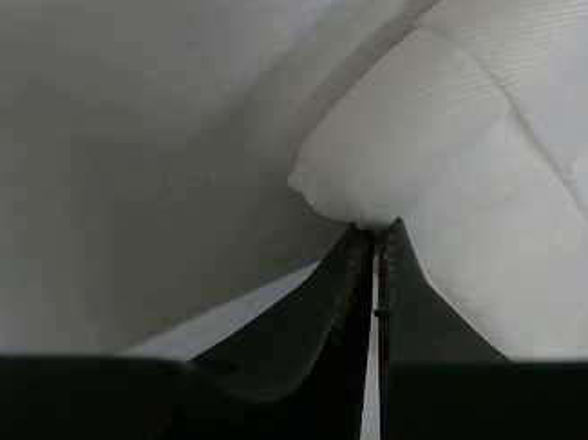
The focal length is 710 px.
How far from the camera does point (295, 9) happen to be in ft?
0.398

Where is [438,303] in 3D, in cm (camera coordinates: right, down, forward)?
(2.0, 1.1, 9.7)

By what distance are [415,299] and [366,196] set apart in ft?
0.138

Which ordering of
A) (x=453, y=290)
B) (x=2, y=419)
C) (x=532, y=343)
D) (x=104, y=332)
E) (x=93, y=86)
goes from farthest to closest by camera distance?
1. (x=532, y=343)
2. (x=453, y=290)
3. (x=104, y=332)
4. (x=93, y=86)
5. (x=2, y=419)

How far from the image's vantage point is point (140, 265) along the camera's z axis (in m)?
0.132

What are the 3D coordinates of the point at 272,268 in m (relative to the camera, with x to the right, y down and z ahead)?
(-0.004, 0.009, 0.145)

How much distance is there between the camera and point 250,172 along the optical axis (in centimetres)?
13.3

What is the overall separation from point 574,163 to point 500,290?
0.035 m

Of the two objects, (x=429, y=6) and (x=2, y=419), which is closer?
(x=2, y=419)

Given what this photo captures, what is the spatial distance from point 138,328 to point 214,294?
0.58 inches

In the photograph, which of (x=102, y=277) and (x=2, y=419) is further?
(x=102, y=277)

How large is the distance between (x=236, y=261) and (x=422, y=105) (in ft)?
0.152

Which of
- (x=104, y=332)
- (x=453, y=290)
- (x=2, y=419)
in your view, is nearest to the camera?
(x=2, y=419)

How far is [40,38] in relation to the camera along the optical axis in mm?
108

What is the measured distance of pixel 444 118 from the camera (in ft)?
0.441

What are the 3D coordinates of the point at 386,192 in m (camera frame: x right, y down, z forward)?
(0.018, -0.005, 0.138)

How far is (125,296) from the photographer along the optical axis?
0.439ft

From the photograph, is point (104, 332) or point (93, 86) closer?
point (93, 86)

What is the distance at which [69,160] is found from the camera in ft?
0.388

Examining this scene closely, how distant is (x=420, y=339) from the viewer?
0.084 metres

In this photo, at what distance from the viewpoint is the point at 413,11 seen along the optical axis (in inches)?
5.14

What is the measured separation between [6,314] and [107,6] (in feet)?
0.175
